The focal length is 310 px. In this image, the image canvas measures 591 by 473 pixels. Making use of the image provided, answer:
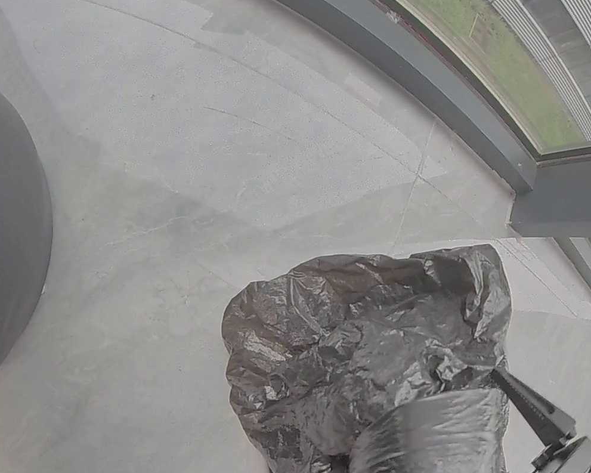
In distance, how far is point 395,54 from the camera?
42.2 centimetres

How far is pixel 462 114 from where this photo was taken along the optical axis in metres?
0.465

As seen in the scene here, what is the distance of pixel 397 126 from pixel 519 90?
0.238m

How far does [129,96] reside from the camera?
34.1cm

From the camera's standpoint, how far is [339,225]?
425mm

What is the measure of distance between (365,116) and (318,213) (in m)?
0.167

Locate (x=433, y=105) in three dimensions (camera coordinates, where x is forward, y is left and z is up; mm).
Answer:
(478, -217, 226)

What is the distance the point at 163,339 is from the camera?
33.7 centimetres

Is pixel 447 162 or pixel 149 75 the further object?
pixel 447 162

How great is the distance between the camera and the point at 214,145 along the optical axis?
37.4 centimetres

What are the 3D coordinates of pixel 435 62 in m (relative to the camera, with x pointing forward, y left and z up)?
(0.444, -0.205, 0.285)

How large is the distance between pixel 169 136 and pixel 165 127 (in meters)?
0.011

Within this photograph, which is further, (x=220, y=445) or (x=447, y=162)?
(x=447, y=162)

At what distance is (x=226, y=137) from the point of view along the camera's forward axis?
379mm

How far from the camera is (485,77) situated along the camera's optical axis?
1.522 feet

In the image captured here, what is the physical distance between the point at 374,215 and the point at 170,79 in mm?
319

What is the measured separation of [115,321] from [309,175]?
291 mm

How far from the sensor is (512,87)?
0.448 m

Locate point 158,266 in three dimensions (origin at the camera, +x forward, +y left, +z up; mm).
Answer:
(343, 155, -29)

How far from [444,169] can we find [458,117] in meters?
0.093
